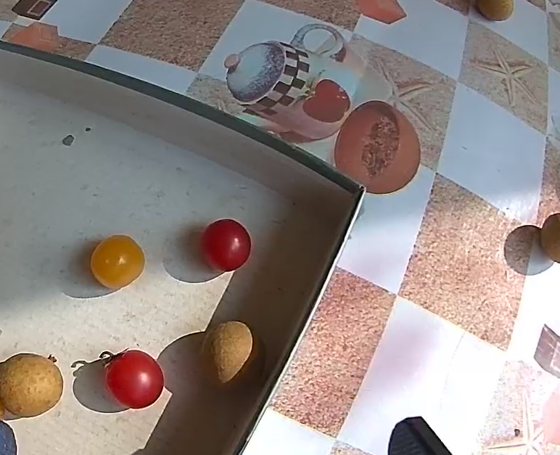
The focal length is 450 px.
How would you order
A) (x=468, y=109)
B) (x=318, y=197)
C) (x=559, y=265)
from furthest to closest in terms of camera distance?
(x=468, y=109) → (x=559, y=265) → (x=318, y=197)

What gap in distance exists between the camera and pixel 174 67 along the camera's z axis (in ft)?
0.709

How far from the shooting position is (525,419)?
176 mm

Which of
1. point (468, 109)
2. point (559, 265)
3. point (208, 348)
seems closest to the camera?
point (208, 348)

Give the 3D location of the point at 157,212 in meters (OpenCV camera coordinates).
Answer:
(-0.052, -0.007, 0.186)

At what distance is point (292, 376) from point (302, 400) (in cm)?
1.1

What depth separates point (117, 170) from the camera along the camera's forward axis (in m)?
0.190

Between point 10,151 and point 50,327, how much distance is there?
93mm

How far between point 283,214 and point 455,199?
0.283ft

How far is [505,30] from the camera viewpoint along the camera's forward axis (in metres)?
0.256

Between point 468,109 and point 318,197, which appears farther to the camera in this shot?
point 468,109

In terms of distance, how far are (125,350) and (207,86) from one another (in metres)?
0.133

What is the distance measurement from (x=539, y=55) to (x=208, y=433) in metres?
0.305

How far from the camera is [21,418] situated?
149 millimetres

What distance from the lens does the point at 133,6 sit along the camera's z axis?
230 millimetres

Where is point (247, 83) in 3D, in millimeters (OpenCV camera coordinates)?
(-14, -72, 216)

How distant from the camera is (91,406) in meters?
0.156

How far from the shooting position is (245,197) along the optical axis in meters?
0.193

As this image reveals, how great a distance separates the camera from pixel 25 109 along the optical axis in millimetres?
197

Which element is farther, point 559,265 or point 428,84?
point 428,84

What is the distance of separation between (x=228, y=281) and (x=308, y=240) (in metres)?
0.038

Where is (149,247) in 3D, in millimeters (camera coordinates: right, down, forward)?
(-54, 8, 180)
